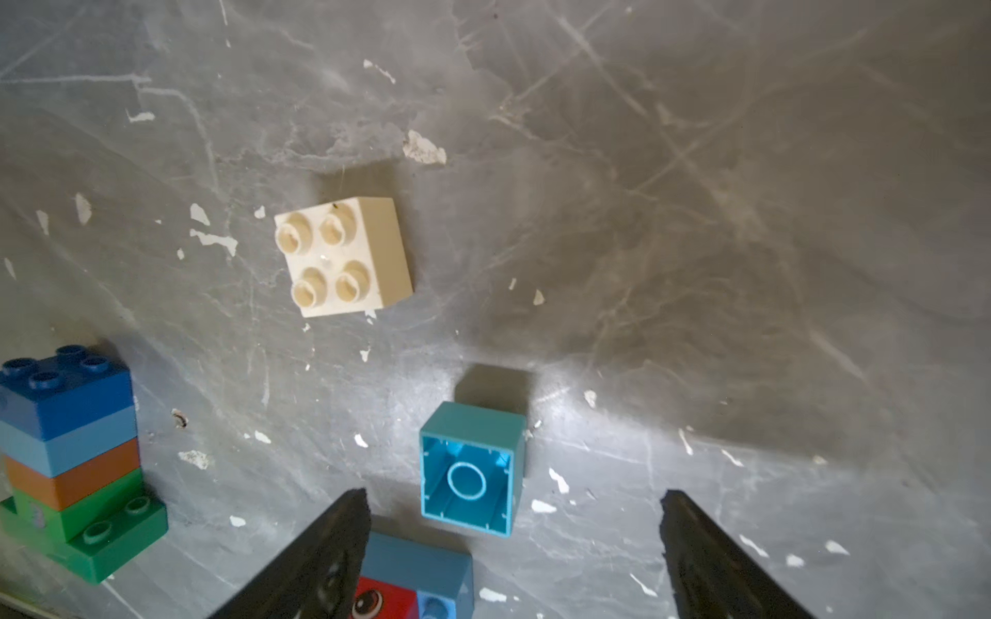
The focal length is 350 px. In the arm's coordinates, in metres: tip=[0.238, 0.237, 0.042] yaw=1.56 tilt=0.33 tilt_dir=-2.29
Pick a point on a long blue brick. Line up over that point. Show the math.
Long blue brick: at (115, 424)
Going straight down, the gripper lands at: (523, 462)
Error right in the picture ≈ -0.209 m
Error up in the picture ≈ -0.023 m (measured parallel to the ground, though from here the point appears above the landing spot)
Picture right, in the arm's axes = (cos(yaw), sin(yaw)) = (cos(1.56), sin(1.56)) = (0.011, 1.000)
Picture up, in the arm's axes = (-sin(yaw), cos(yaw)) = (-1.000, 0.011)
Move = error right * picture right + error up * picture up = -0.209 * (0.011, 1.000) + (-0.023) * (-1.000, 0.011) = (0.021, -0.209) m
Target = tip + move = (0.238, 0.237) + (0.021, -0.209) = (0.259, 0.028) m
Length of the move = sqrt(0.021^2 + (-0.209)^2) = 0.210 m
Lined up already (within 0.02 m)? 0.210 >= 0.02, so no
